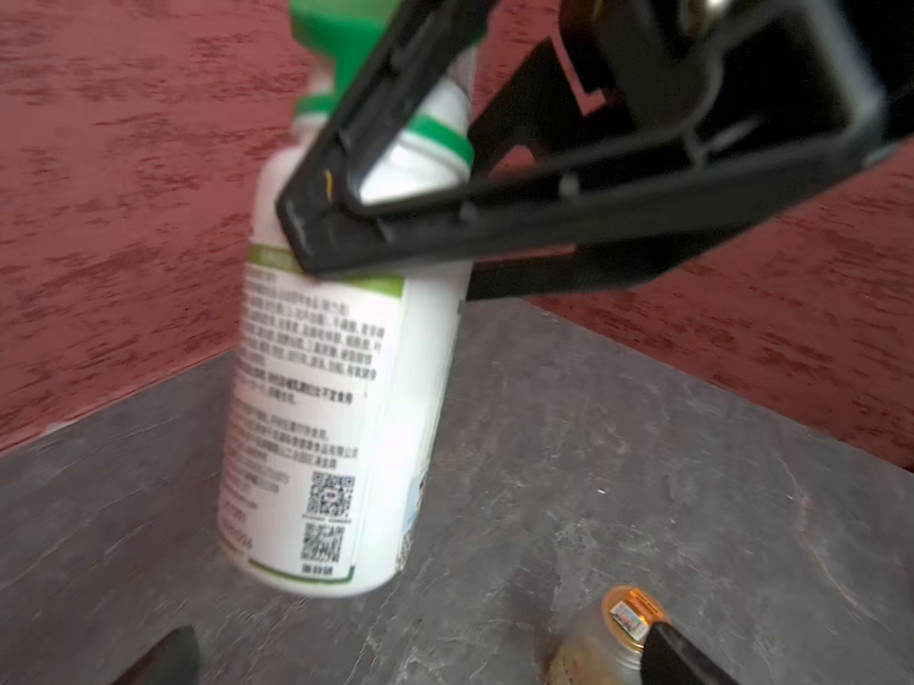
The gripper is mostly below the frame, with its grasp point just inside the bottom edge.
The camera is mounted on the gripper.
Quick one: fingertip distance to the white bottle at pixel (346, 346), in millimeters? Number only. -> 62
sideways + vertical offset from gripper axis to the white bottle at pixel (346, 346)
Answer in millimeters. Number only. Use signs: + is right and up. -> [-13, 57]
